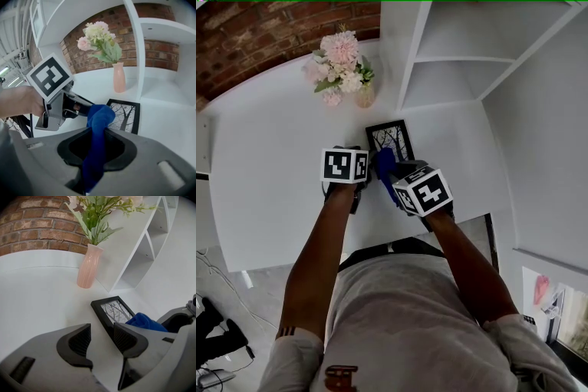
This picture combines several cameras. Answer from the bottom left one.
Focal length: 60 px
Between the cloth at x=144, y=322 and the surface at x=64, y=263, the nearer to the camera turns out to be the cloth at x=144, y=322.
Between the surface at x=111, y=321 and the surface at x=122, y=309, the nearer to the camera turns out to be the surface at x=111, y=321.
Between the surface at x=80, y=307 and the surface at x=105, y=279, the nearer to the camera turns out to be the surface at x=80, y=307.
